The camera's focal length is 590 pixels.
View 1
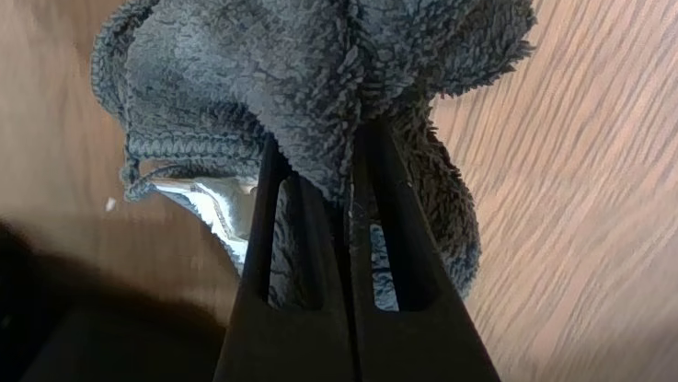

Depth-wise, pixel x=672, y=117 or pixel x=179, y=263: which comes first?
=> Pixel x=672, y=117
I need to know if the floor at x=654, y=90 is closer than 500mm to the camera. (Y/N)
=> Y
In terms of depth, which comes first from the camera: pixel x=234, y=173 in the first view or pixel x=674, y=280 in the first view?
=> Pixel x=234, y=173 in the first view
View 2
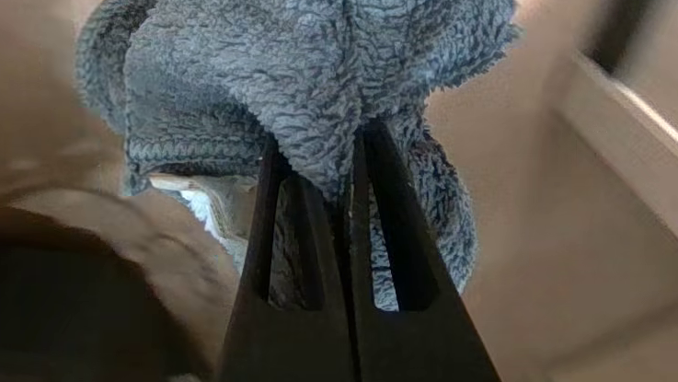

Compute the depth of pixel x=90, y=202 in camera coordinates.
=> ~528mm
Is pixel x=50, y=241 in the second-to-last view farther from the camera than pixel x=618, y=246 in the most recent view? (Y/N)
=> N
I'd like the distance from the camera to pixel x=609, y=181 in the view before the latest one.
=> ~412mm
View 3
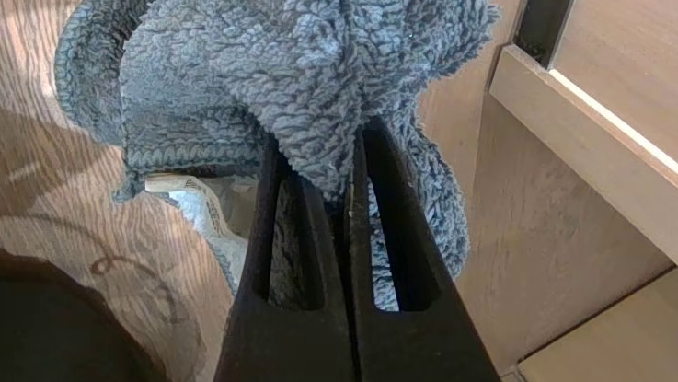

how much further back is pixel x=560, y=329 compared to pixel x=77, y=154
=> ~669mm
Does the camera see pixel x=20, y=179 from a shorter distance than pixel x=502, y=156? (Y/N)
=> Y
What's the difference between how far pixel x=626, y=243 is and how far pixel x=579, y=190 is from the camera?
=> ~166mm
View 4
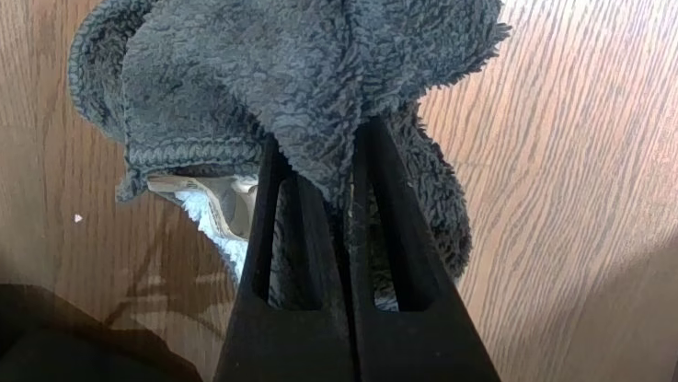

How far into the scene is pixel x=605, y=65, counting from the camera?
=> ~490mm
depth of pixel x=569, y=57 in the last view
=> ~483mm
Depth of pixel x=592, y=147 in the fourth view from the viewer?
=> ~523mm
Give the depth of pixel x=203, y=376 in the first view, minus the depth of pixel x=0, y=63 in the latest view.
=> 82mm
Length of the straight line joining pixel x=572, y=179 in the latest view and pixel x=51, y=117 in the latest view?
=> ~446mm
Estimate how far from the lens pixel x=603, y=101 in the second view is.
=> ~577mm
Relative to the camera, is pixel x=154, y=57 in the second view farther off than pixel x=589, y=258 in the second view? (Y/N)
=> N
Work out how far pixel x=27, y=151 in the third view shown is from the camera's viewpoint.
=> ~455mm
